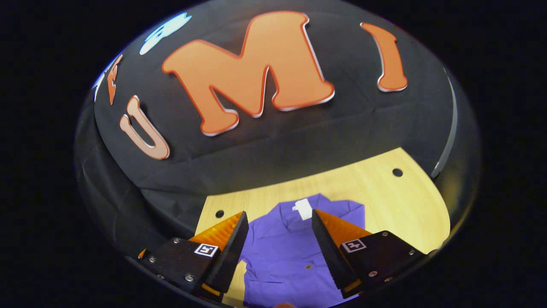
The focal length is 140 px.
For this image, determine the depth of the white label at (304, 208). ~46.4 cm.
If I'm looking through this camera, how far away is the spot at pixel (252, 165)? ~47.4 cm.
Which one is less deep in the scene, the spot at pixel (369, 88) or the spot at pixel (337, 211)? The spot at pixel (369, 88).
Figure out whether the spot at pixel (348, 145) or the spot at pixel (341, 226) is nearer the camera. The spot at pixel (341, 226).
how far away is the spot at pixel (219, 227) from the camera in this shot ~10.4 cm.
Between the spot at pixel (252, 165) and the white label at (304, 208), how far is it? ~25.9 cm.
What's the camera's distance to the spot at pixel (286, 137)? ~37.7 cm.
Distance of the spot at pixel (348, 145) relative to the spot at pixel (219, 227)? ~46.8 cm.
